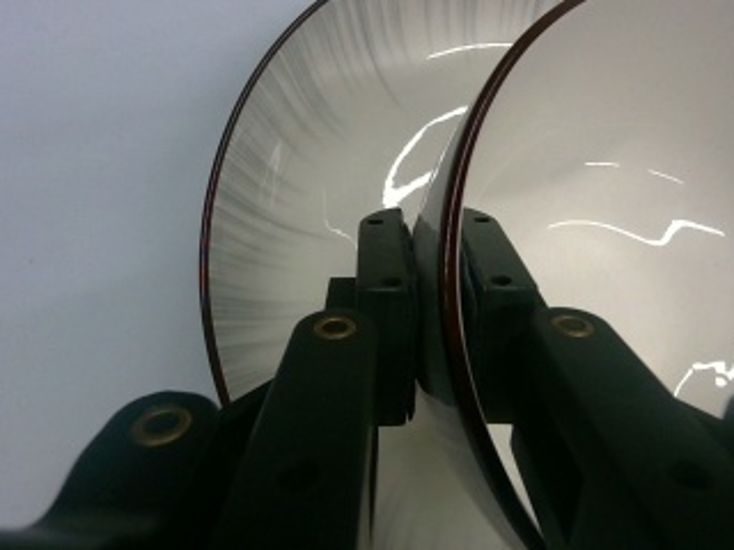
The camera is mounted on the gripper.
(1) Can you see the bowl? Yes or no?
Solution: Yes.
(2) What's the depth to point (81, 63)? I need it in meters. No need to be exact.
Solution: Around 0.14 m.
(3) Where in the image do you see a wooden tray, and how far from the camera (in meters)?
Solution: I can't see the wooden tray here.
